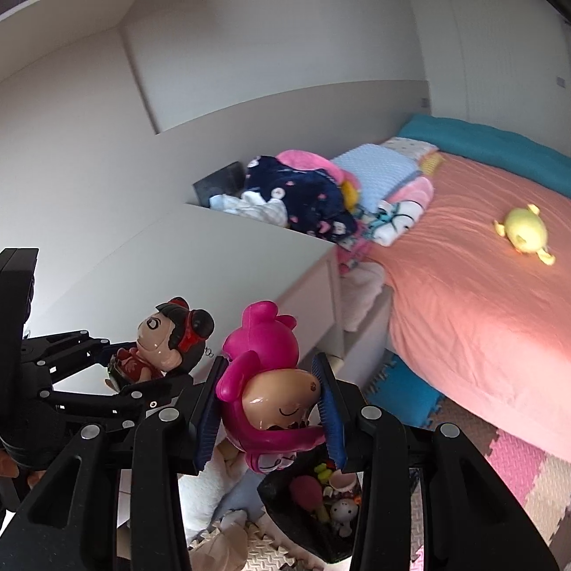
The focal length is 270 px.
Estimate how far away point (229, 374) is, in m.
0.093
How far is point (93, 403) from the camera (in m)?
0.121
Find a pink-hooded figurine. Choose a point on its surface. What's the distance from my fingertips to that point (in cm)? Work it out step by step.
Where the fingertips would meet: at (272, 369), depth ~ 12.9 cm
Pink-hooded figurine: at (270, 386), depth ~ 8.9 cm
Forward = object depth - fingertip depth = 8.9 - 12.9 = -4.0 cm
Right of the fingertips ~ -0.1 cm
Down from the fingertips ~ -0.5 cm
Straight-line distance = sqrt(forward**2 + right**2 + down**2) = sqrt((-4.0)**2 + (-0.1)**2 + (-0.5)**2) = 4.0 cm
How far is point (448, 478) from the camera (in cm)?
4.5
